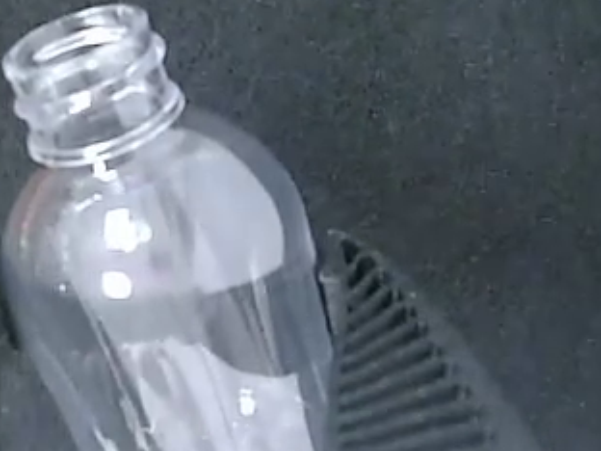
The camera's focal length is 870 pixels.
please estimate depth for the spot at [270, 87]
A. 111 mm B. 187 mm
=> B
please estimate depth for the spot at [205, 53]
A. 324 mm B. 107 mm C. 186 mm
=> C
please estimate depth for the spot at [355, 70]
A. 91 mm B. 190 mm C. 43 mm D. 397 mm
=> B
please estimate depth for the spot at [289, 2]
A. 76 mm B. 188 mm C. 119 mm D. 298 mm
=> B
